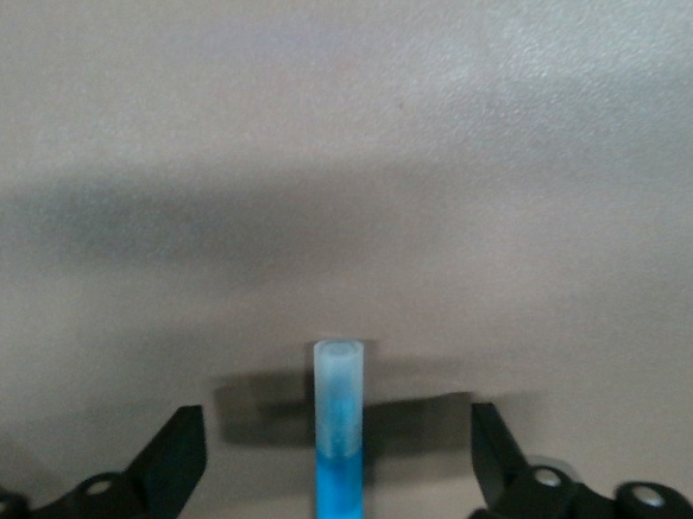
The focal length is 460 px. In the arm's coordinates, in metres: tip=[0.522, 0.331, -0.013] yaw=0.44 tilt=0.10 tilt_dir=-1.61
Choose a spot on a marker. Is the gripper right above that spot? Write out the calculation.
Marker: pixel (339, 432)
Where the gripper would land: (338, 412)
Error right in the picture ≈ 0.002 m
Error up in the picture ≈ 0.004 m
Picture right, in the arm's axes = (cos(yaw), sin(yaw)) = (cos(0.44), sin(0.44)) = (0.905, 0.426)
Picture up, in the arm's axes = (-sin(yaw), cos(yaw)) = (-0.426, 0.905)
Move = error right * picture right + error up * picture up = 0.002 * (0.905, 0.426) + 0.004 * (-0.426, 0.905) = (0.000, 0.004) m
New position = tip + move = (0.522, 0.331) + (0.000, 0.004) = (0.522, 0.335) m
Distance to move = sqrt(0.000^2 + 0.004^2) = 0.004 m
Lined up (within 0.02 m)? 0.004 < 0.02, so yes
